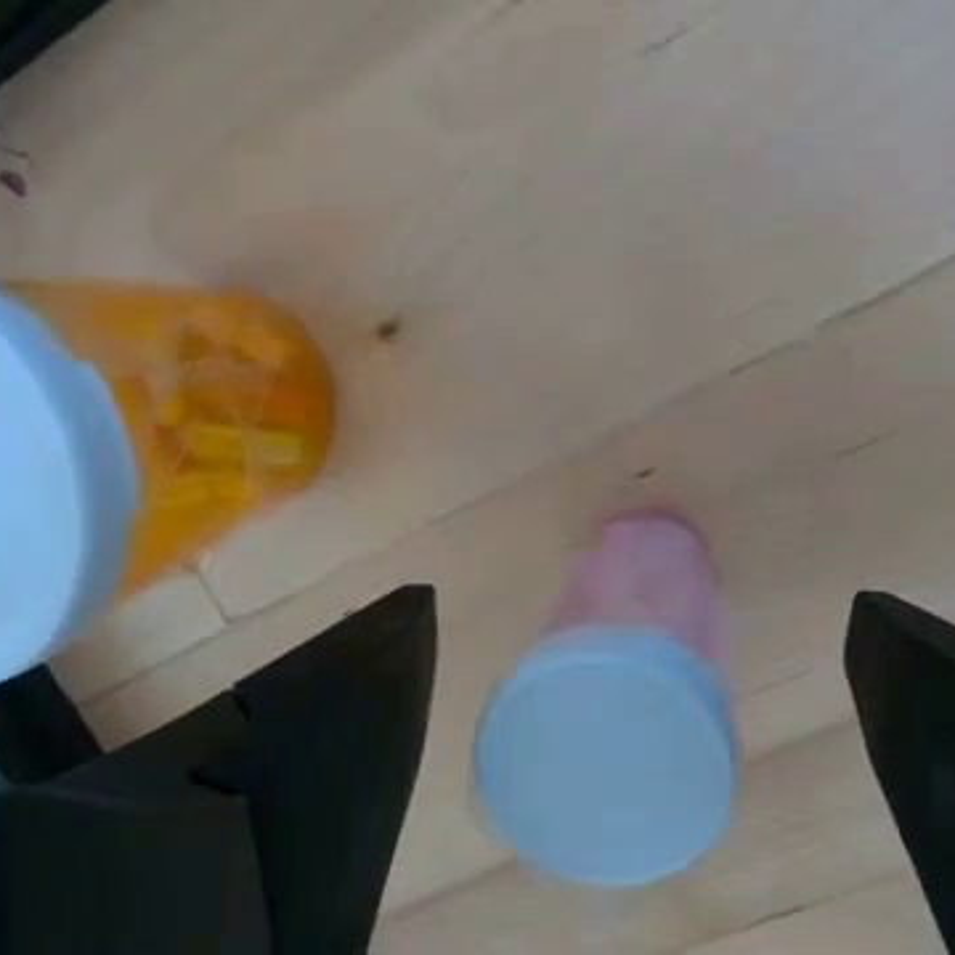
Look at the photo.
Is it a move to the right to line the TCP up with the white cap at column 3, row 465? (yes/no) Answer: no
